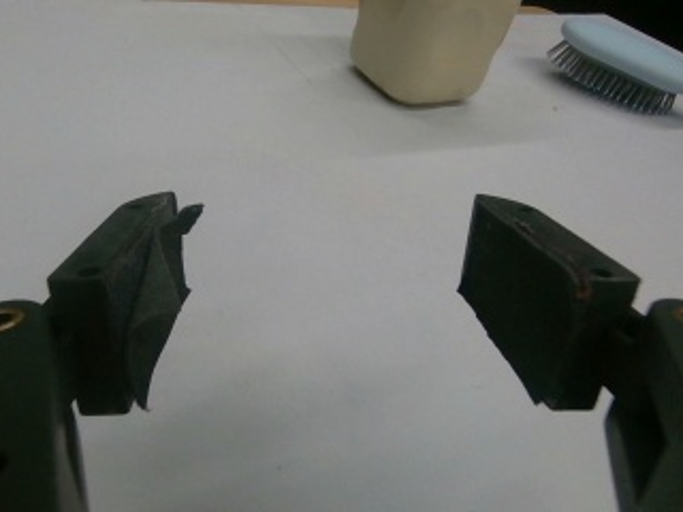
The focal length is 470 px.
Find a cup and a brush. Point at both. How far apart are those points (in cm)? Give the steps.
Cup: pixel (430, 50), depth ≈ 28.5 cm
Brush: pixel (645, 73), depth ≈ 36.7 cm
Gap across the image ≈ 19.6 cm
Depth gap = 36.7 - 28.5 = 8.2 cm
Straight-line distance = √(gap across the image² + depth gap²) = √(19.6² + 8.2²) = 21.2 cm
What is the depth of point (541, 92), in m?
0.386
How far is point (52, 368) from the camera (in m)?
0.062
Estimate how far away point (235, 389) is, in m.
0.149
